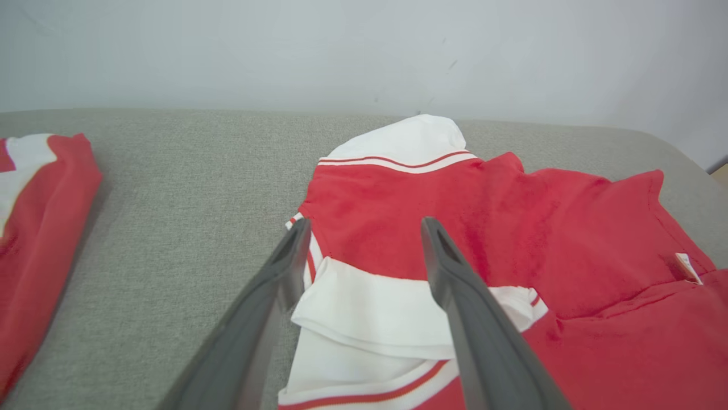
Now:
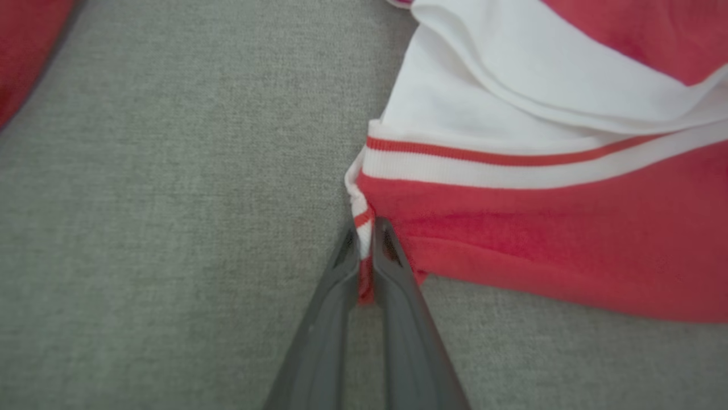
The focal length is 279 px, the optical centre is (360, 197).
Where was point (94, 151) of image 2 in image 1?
[90, 393]
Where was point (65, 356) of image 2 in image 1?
out of view
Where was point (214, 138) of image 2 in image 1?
[178, 372]
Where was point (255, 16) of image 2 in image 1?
[211, 260]
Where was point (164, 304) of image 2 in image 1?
out of view
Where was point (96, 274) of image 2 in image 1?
out of view
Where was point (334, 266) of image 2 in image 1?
on the gripper
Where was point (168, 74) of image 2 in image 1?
[146, 320]
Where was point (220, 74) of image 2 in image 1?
[184, 315]
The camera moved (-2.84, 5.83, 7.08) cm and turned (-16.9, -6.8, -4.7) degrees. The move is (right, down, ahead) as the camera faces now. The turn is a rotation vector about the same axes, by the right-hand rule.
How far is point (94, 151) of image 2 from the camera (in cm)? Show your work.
In image 1: (90, 393)
Lens distortion: too large to triangulate
Depth by eye ≈ 9.4 cm
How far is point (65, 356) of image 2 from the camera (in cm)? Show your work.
In image 1: out of view, so can't triangulate
Depth by eye ≈ 7.5 cm
